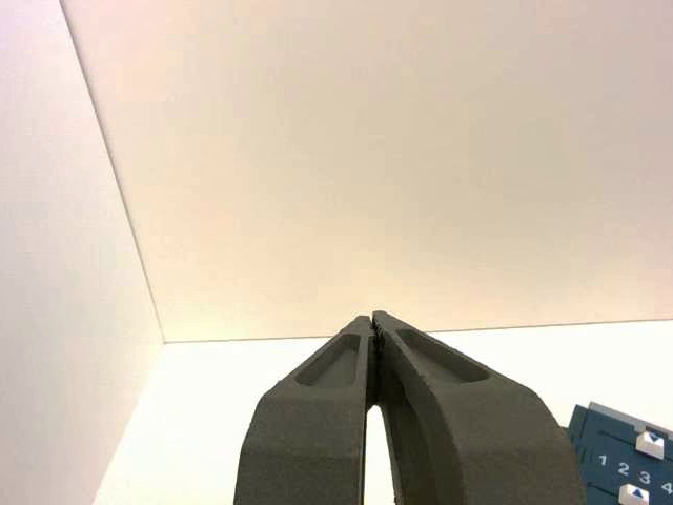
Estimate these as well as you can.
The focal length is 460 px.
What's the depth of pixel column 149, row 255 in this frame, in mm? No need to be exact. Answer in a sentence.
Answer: Pixel column 149, row 255 sits 492 mm from the camera.
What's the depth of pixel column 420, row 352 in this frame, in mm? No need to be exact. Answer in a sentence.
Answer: Pixel column 420, row 352 sits 105 mm from the camera.
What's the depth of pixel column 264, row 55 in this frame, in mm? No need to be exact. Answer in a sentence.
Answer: Pixel column 264, row 55 sits 397 mm from the camera.
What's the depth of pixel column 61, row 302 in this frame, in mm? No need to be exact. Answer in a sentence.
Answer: Pixel column 61, row 302 sits 373 mm from the camera.
